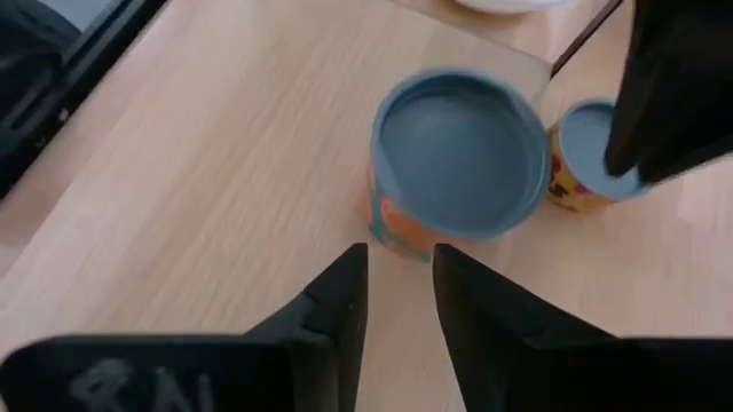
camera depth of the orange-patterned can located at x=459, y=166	13.2 cm
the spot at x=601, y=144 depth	22.6 cm
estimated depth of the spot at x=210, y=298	15.9 cm
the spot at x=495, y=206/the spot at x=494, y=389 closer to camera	the spot at x=494, y=389
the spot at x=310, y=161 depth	18.1 cm
